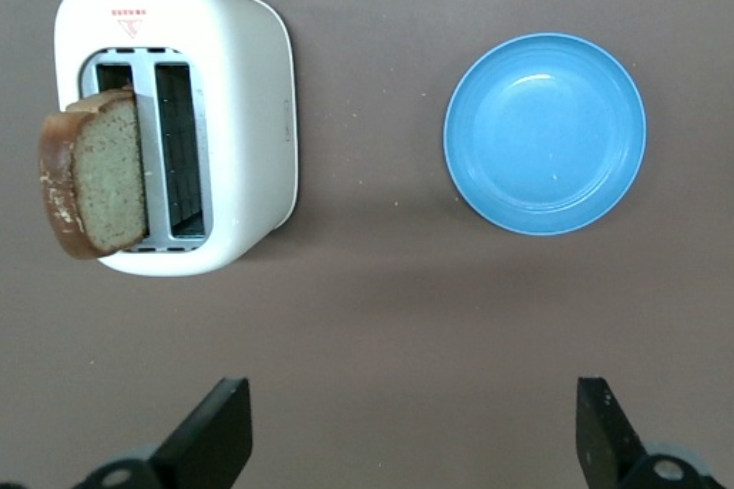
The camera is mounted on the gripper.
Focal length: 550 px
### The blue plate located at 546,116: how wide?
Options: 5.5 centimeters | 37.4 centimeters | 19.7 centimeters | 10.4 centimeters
19.7 centimeters

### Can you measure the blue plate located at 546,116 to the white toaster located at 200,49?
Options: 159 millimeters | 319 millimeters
319 millimeters

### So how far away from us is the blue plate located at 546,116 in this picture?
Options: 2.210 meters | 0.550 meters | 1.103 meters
0.550 meters

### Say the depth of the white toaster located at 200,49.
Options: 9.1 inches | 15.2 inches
15.2 inches

